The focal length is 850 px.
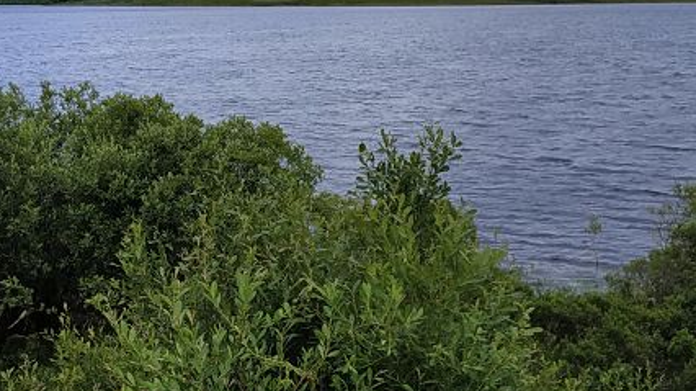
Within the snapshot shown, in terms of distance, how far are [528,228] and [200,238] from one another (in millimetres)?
25475

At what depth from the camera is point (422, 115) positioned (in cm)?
5520

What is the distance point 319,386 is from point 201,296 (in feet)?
3.47

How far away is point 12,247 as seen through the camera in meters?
13.6

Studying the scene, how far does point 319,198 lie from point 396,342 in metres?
5.45

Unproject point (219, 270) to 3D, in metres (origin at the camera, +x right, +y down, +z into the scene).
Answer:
(-1.04, 0.60, 6.94)

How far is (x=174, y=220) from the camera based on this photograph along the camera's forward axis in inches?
540

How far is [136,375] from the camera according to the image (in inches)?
212

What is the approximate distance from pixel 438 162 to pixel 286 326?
2106mm

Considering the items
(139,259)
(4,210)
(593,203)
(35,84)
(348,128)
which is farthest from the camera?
(35,84)

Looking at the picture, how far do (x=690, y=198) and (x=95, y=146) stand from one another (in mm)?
13790

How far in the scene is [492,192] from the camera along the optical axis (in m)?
36.4

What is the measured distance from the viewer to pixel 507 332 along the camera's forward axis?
19.7ft

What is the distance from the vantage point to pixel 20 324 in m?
14.7

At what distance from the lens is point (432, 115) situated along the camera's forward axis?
55.8m

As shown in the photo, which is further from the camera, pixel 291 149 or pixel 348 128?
pixel 348 128

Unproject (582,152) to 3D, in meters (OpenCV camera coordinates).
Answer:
(12.15, -2.28, 44.44)

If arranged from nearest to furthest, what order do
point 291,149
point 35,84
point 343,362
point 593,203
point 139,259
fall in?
1. point 343,362
2. point 139,259
3. point 291,149
4. point 593,203
5. point 35,84

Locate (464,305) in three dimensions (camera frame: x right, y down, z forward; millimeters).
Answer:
(824, 764, 6149)

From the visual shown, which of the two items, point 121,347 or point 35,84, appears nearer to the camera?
point 121,347

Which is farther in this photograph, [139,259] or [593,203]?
[593,203]

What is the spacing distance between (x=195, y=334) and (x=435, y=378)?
158 cm

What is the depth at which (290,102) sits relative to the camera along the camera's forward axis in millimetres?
60973
